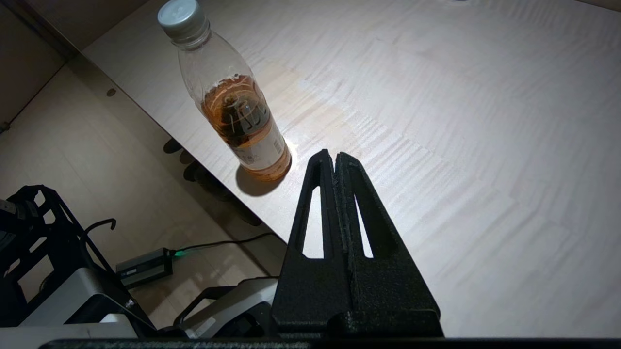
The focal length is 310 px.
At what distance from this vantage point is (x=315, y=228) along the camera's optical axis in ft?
1.186

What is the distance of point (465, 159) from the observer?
1.222ft

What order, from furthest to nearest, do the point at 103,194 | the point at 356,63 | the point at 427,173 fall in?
the point at 103,194
the point at 356,63
the point at 427,173

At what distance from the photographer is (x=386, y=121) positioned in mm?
420

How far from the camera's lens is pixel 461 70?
1.420 feet

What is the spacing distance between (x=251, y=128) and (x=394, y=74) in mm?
247

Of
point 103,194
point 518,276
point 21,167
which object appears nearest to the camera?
point 518,276

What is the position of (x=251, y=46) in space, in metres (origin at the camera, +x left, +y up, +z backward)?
(0.107, 0.229, -0.552)

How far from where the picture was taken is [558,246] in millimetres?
310

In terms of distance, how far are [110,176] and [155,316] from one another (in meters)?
0.817

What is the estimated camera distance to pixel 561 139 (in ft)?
1.174

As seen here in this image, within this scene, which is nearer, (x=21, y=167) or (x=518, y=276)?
(x=518, y=276)

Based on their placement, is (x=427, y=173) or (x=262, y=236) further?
(x=262, y=236)

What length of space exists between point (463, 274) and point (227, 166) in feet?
1.059

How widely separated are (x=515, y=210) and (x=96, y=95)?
233.4cm

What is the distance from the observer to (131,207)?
148.7 centimetres

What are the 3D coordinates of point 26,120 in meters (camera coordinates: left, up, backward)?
(1.868, 0.361, -2.036)

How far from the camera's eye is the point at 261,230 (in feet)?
4.075

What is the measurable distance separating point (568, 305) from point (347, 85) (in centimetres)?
36.3

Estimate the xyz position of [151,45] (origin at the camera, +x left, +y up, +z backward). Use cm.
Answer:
(31.9, 26.1, -62.1)

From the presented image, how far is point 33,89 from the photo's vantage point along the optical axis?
2.099m

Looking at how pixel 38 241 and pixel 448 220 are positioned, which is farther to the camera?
pixel 38 241

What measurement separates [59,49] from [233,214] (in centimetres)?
191.5
